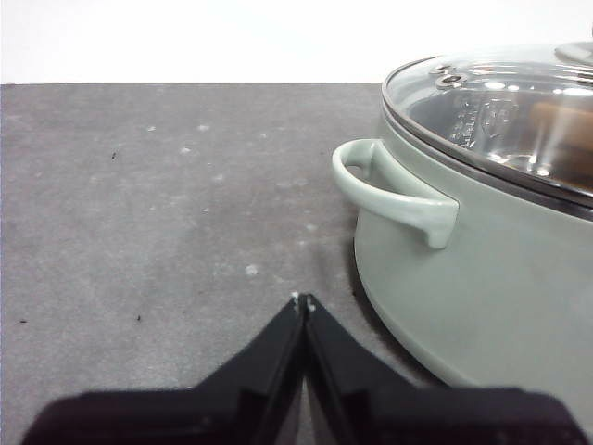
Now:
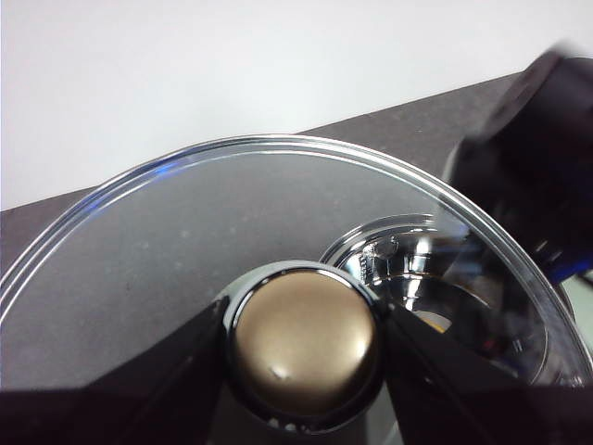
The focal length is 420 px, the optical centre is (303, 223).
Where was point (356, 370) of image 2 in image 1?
moved
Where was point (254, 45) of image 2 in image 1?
out of view
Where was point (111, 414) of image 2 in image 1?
on the gripper
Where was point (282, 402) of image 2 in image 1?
moved
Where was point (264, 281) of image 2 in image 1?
moved
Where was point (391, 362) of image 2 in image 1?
on the gripper
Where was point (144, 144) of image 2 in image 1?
[178, 31]
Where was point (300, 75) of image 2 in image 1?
out of view
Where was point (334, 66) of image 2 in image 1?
out of view
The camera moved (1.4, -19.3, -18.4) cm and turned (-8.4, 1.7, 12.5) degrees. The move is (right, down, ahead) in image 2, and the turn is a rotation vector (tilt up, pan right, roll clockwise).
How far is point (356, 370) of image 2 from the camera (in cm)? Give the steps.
In image 1: it moved, so can't triangulate
Estimated depth ≈ 10.1 cm
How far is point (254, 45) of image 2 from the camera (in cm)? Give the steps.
In image 1: out of view, so can't triangulate
Estimated depth ≈ 75.4 cm
